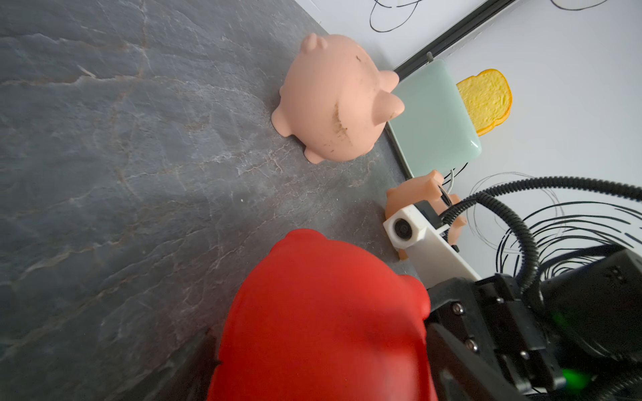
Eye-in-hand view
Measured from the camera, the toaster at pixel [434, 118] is 19 inches away.
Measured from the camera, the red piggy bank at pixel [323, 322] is 3 inches away.
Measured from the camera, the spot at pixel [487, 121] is 19 inches away.
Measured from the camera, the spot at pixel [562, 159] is 21 inches away.
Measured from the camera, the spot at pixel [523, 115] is 23 inches away.
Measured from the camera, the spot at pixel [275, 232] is 7 inches away.
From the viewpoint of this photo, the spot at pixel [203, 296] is 5 inches away.
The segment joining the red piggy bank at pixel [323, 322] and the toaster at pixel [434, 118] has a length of 21 inches.
